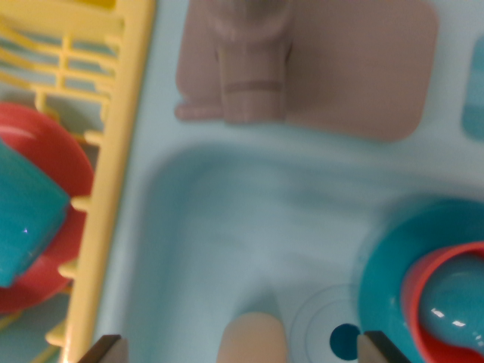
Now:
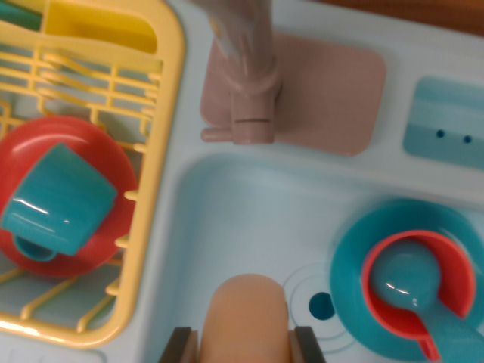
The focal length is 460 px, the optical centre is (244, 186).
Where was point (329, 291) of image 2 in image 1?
[356, 322]
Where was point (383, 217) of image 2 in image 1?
[425, 224]
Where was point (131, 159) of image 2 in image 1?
[89, 155]
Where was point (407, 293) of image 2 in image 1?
[464, 324]
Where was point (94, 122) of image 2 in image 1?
[41, 109]
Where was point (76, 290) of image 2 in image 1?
[24, 331]
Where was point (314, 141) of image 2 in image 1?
[342, 120]
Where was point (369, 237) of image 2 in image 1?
[408, 250]
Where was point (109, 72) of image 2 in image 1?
[60, 45]
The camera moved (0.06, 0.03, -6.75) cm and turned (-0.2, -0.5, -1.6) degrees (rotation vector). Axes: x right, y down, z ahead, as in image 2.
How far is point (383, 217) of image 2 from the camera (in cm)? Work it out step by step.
Match in image 1: (425, 224)
Lens distortion: small
Corrected for the turn = (425, 224) rotated by (0.2, 0.5, 1.6) degrees = (428, 228)
Parallax in x = 428 − 383 = 45 px
Pixels from centre = 428 − 244 = 184 px
Depth = (focal length × move right − pixels from centre × move ahead) ÷ parallax = (460 × 0.06 − 184 × (-6.75)) ÷ 45 = (27.6 − (-1242)) ÷ 45 = 1269.6 ÷ 45 = 28.2 cm
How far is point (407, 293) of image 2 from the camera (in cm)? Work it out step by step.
Match in image 1: (464, 324)
Lens distortion: small
Corrected for the turn = (464, 324) rotated by (0.2, 0.5, 1.6) degrees = (465, 329)
Parallax in x = 465 − 407 = 58 px
Pixels from centre = 465 − 244 = 221 px
Depth = (focal length × move right − pixels from centre × move ahead) ÷ parallax = (460 × 0.06 − 221 × (-6.75)) ÷ 58 = (27.6 − (-1491.75)) ÷ 58 = 1519.35 ÷ 58 = 26.2 cm
